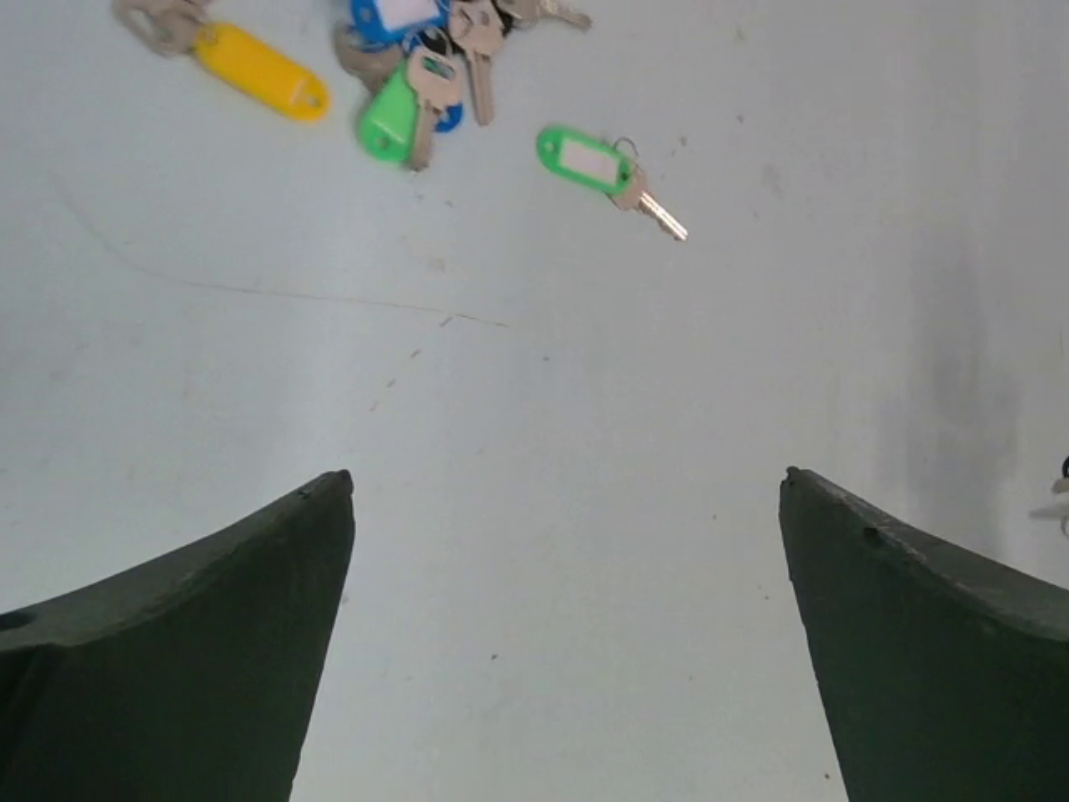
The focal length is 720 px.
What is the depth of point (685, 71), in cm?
37.7
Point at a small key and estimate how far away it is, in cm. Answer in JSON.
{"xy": [473, 40], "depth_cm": 30.9}
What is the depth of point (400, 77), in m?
0.29
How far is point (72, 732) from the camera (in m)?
0.07
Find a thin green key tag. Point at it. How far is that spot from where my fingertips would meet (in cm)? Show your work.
Where the fingertips would meet: pixel (566, 494), depth ≈ 14.9 cm
Thin green key tag: pixel (582, 159), depth ≈ 33.3 cm
Ahead = object depth − fingertip depth = 33.3 − 14.9 = 18.4 cm
Right of the fingertips ≈ 0.5 cm
Down from the fingertips ≈ -13.1 cm
Distance = √(ahead² + right² + down²) = √(18.4² + 0.5² + (-13.1)²) = 22.6 cm
